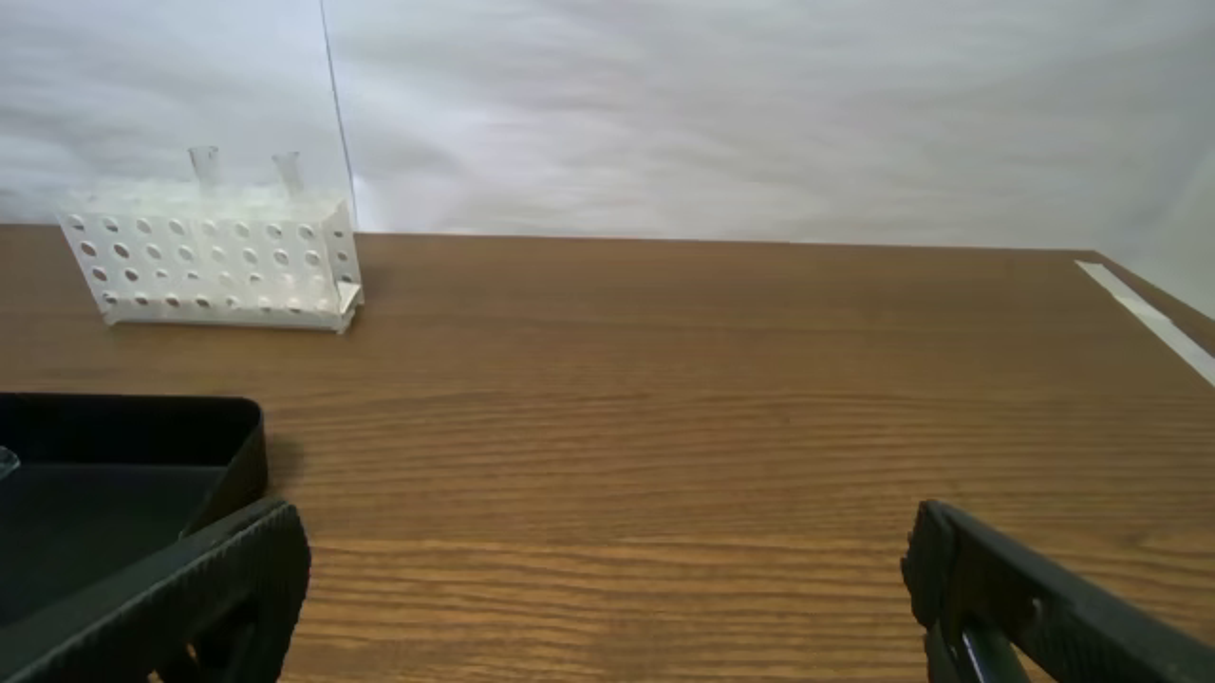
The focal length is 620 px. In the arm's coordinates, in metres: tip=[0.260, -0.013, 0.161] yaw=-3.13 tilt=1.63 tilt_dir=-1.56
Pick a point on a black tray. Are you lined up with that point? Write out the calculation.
Black tray: pixel (133, 435)
Going straight down, the gripper lands: below the image
Offset right in the image ≈ -0.254 m
Offset up in the image ≈ 0.167 m
Image right, in the arm's axes = (cos(yaw), sin(yaw)) = (cos(-3.13), sin(-3.13)) = (-1.000, -0.012)
Image up, in the arm's axes = (-sin(yaw), cos(yaw)) = (0.012, -1.000)
Move = offset right × image right + offset up × image up = -0.254 × (-1.000, -0.012) + 0.167 × (0.012, -1.000) = (0.256, -0.164) m
Target = tip + move = (0.260, -0.013) + (0.256, -0.164) = (0.516, -0.177) m
Length of the move = √(0.256² + (-0.164)²) = 0.304 m
Lined up (within 0.02 m)? 0.304 ≥ 0.02, so no
